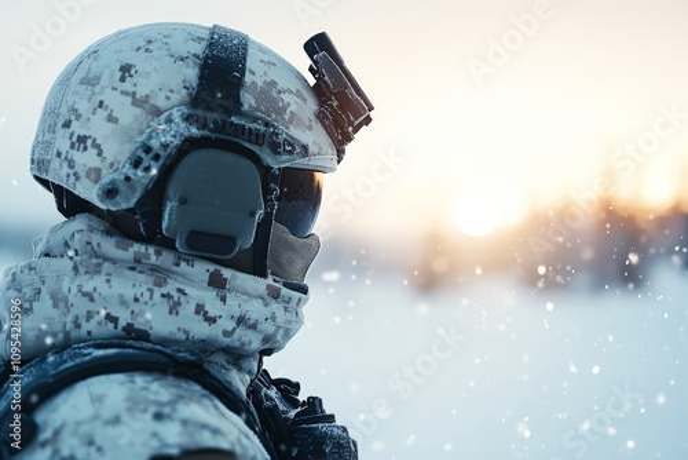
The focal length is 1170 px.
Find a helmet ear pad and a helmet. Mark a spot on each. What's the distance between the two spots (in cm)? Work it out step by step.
Helmet ear pad: pixel (212, 204), depth ≈ 100.3 cm
Helmet: pixel (197, 137), depth ≈ 102.8 cm
Offset across the image ≈ 6.2 cm
Depth offset = 102.8 − 100.3 = 2.5 cm
Straight-line distance = √(offset across the image² + depth offset²) = √(6.2² + 2.5²) = 6.7 cm
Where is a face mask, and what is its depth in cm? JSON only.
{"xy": [291, 254], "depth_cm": 114.9}
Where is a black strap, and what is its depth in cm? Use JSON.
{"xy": [222, 72], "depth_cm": 107.2}
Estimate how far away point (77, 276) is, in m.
1.01
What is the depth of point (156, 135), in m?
1.02
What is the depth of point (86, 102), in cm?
107.0
